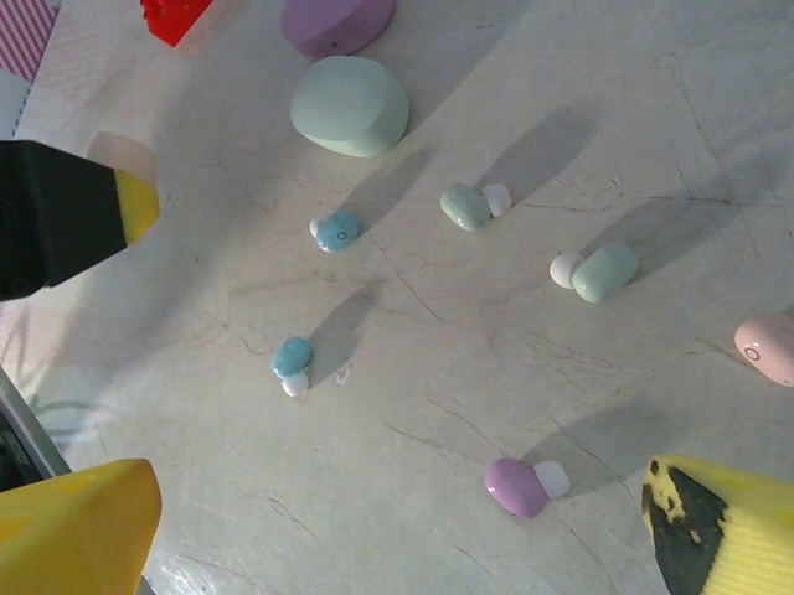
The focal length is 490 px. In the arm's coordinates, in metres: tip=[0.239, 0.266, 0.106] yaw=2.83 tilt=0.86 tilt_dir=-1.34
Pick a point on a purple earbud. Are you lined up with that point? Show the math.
Purple earbud: at (515, 487)
Going straight down, the gripper lands at: (537, 454)
Error right in the picture ≈ -0.005 m
Error up in the picture ≈ -0.010 m
Picture right, in the arm's axes = (cos(yaw), sin(yaw)) = (cos(2.83), sin(2.83)) = (-0.952, 0.307)
Picture up, in the arm's axes = (-sin(yaw), cos(yaw)) = (-0.307, -0.952)
Move = error right · picture right + error up · picture up = -0.005 · (-0.952, 0.307) + (-0.010) · (-0.307, -0.952) = (0.008, 0.008) m
Goal = tip + move = (0.239, 0.266) + (0.008, 0.008) = (0.247, 0.274) m
Distance to move = √(0.008² + 0.008²) = 0.011 m
Lined up (within 0.02 m)? 0.011 < 0.02, so yes
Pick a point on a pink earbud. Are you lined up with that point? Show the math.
Pink earbud: at (769, 351)
Going straight down, the gripper lands at: (537, 454)
Error right in the picture ≈ 0.070 m
Error up in the picture ≈ 0.029 m
Picture right, in the arm's axes = (cos(yaw), sin(yaw)) = (cos(2.83), sin(2.83)) = (-0.952, 0.307)
Picture up, in the arm's axes = (-sin(yaw), cos(yaw)) = (-0.307, -0.952)
Move = error right · picture right + error up · picture up = 0.070 · (-0.952, 0.307) + 0.029 · (-0.307, -0.952) = (-0.076, -0.006) m
Goal = tip + move = (0.239, 0.266) + (-0.076, -0.006) = (0.163, 0.260) m
Distance to move = √((-0.076)² + (-0.006)²) = 0.076 m
Lined up (within 0.02 m)? 0.076 ≥ 0.02, so no
